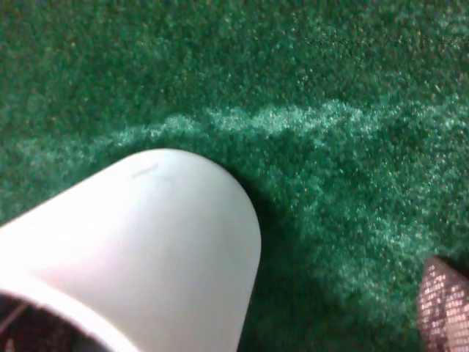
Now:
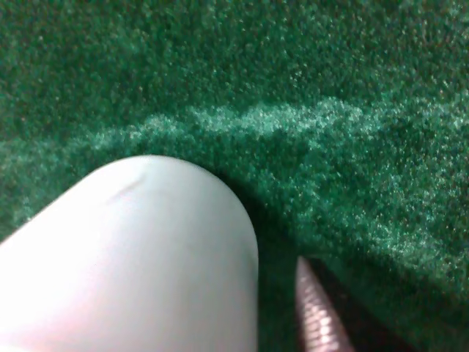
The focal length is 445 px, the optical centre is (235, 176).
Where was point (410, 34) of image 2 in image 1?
[406, 43]
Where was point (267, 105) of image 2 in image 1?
[277, 107]
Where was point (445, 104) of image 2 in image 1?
[437, 106]
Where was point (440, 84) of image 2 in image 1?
[432, 88]
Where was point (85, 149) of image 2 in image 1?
[109, 146]
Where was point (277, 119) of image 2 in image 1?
[285, 120]
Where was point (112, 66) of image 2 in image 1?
[137, 70]
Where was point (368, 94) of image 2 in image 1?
[367, 97]
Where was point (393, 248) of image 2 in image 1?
[391, 239]
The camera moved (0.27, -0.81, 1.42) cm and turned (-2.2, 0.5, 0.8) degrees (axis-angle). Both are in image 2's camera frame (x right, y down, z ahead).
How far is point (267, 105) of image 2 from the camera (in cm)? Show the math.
Match in image 1: (277, 107)
Lens distortion: small
Corrected for the turn = (277, 107) rotated by (2.2, -0.5, -0.8) degrees = (272, 89)
Parallax in y = 89 − 105 = -16 px
Pixels from centre = 89 − 176 = -87 px
Depth = (focal length × move down − pixels from centre × move ahead) ÷ parallax = (445 × (-0.81) − (-87) × 1.42) ÷ (-16) = (-360.45 − (-123.54)) ÷ (-16) = -236.91 ÷ (-16) = 14.8 cm
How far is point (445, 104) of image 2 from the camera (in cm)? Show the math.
Match in image 1: (437, 106)
Lens distortion: small
Corrected for the turn = (437, 106) rotated by (2.2, -0.5, -0.8) degrees = (433, 86)
Parallax in y = 86 − 104 = -18 px
Pixels from centre = 86 − 176 = -90 px
Depth = (focal length × move down − pixels from centre × move ahead) ÷ parallax = (445 × (-0.81) − (-90) × 1.42) ÷ (-18) = (-360.45 − (-127.8)) ÷ (-18) = -232.65 ÷ (-18) = 12.9 cm
